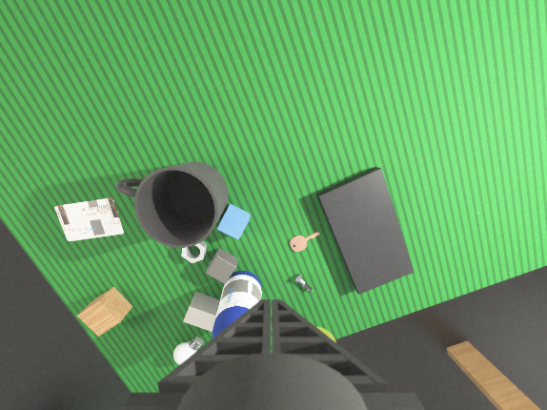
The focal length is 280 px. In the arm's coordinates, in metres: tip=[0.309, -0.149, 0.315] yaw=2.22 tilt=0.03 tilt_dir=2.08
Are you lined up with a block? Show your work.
Block: pixel (202, 311)
Where the gripper would land: (263, 203)
Offset right in the picture: about -0.092 m
Offset up in the picture: about -0.149 m
Picture right, in the arm's axes = (cos(yaw), sin(yaw)) = (cos(2.22), sin(2.22)) = (-0.605, 0.797)
Picture up, in the arm's axes = (-sin(yaw), cos(yaw)) = (-0.797, -0.605)
Move = offset right * picture right + offset up * picture up = -0.092 * (-0.605, 0.797) + (-0.149) * (-0.797, -0.605) = (0.174, 0.017) m
New position = tip + move = (0.309, -0.149) + (0.174, 0.017) = (0.483, -0.132) m
Distance to move = sqrt(0.174^2 + 0.017^2) = 0.175 m
Lined up (within 0.02 m)? 0.175 >= 0.02, so no
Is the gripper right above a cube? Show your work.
Cube: pixel (233, 221)
Where the gripper would land: (263, 203)
Offset right in the picture: about -0.040 m
Offset up in the picture: about -0.017 m
Picture right, in the arm's axes = (cos(yaw), sin(yaw)) = (cos(2.22), sin(2.22)) = (-0.605, 0.797)
Picture up, in the arm's axes = (-sin(yaw), cos(yaw)) = (-0.797, -0.605)
Move = offset right * picture right + offset up * picture up = -0.040 * (-0.605, 0.797) + (-0.017) * (-0.797, -0.605) = (0.038, -0.022) m
New position = tip + move = (0.309, -0.149) + (0.038, -0.022) = (0.347, -0.171) m
Distance to move = sqrt(0.038^2 + (-0.022)^2) = 0.044 m
Lined up (within 0.02 m)? 0.044 >= 0.02, so no
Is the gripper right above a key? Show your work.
Key: pixel (301, 241)
Where the gripper would land: (263, 203)
Offset right in the picture: about 0.056 m
Offset up in the picture: about -0.057 m
Picture right, in the arm's axes = (cos(yaw), sin(yaw)) = (cos(2.22), sin(2.22)) = (-0.605, 0.797)
Picture up, in the arm's axes = (-sin(yaw), cos(yaw)) = (-0.797, -0.605)
Move = offset right * picture right + offset up * picture up = 0.056 * (-0.605, 0.797) + (-0.057) * (-0.797, -0.605) = (0.012, 0.079) m
New position = tip + move = (0.309, -0.149) + (0.012, 0.079) = (0.321, -0.070) m
Distance to move = sqrt(0.012^2 + 0.079^2) = 0.080 m
Lined up (within 0.02 m)? 0.080 >= 0.02, so no
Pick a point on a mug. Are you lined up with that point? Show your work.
Mug: pixel (178, 202)
Where the gripper would land: (263, 203)
Offset right in the picture: about -0.121 m
Offset up in the picture: about 0.005 m
Picture right, in the arm's axes = (cos(yaw), sin(yaw)) = (cos(2.22), sin(2.22)) = (-0.605, 0.797)
Picture up, in the arm's axes = (-sin(yaw), cos(yaw)) = (-0.797, -0.605)
Move = offset right * picture right + offset up * picture up = -0.121 * (-0.605, 0.797) + 0.005 * (-0.797, -0.605) = (0.069, -0.099) m
New position = tip + move = (0.309, -0.149) + (0.069, -0.099) = (0.378, -0.248) m
Distance to move = sqrt(0.069^2 + (-0.099)^2) = 0.121 m
Lined up (within 0.02 m)? 0.121 >= 0.02, so no
